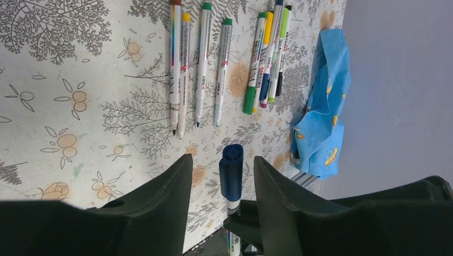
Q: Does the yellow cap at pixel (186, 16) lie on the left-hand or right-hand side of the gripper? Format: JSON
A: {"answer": "left"}
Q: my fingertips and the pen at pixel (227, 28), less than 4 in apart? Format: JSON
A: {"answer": false}
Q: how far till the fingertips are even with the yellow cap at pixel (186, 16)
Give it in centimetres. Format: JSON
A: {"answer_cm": 14.6}
